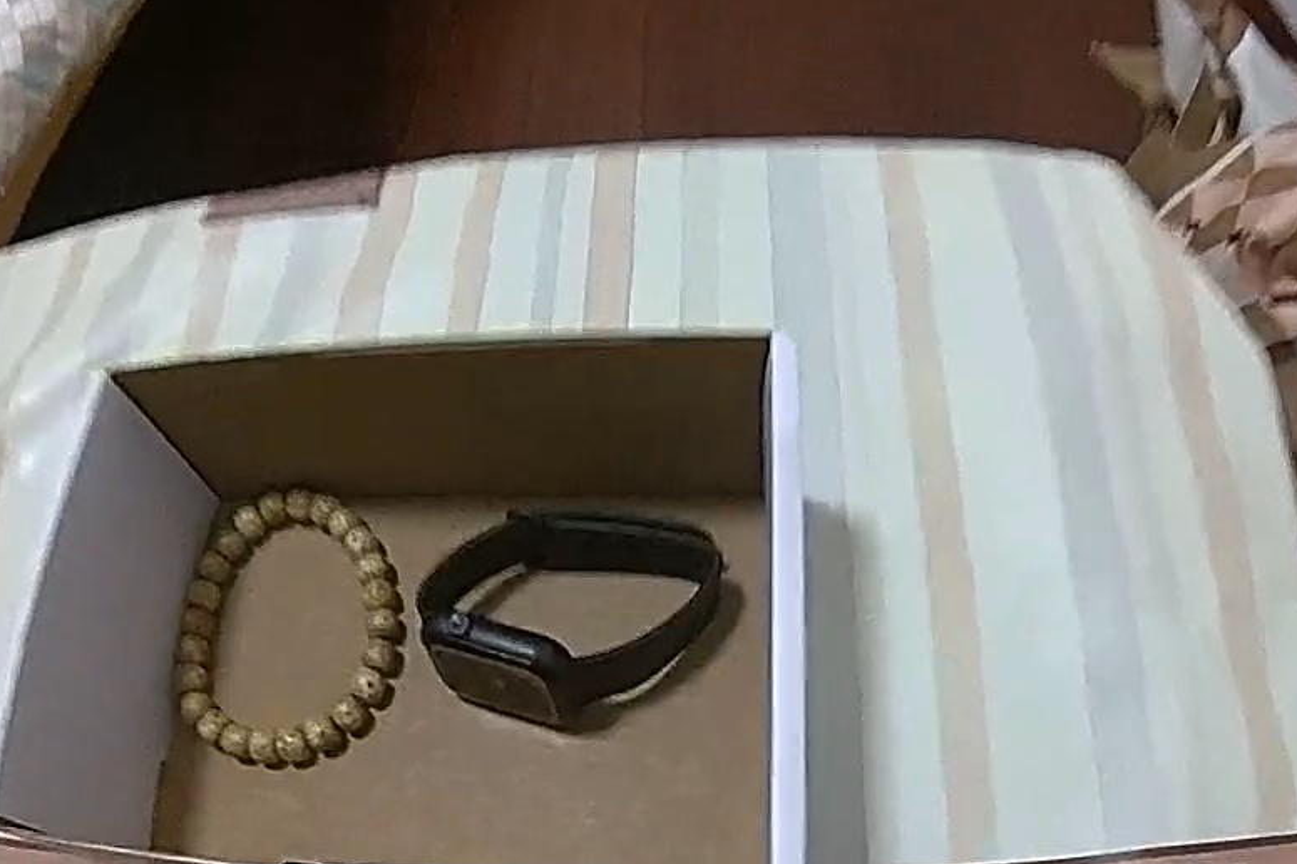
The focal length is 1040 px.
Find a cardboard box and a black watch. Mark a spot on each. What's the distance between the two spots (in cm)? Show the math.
Cardboard box: pixel (671, 811), depth ≈ 24.2 cm
Black watch: pixel (504, 667), depth ≈ 22.6 cm
Difference in the image plane ≈ 5.1 cm
Depth difference = 24.2 − 22.6 = 1.6 cm
Distance = √(difference in the image plane² + depth difference²) = √(5.1² + 1.6²) = 5.3 cm
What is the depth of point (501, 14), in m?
1.043
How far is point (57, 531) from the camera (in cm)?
20.0
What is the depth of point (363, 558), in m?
0.262
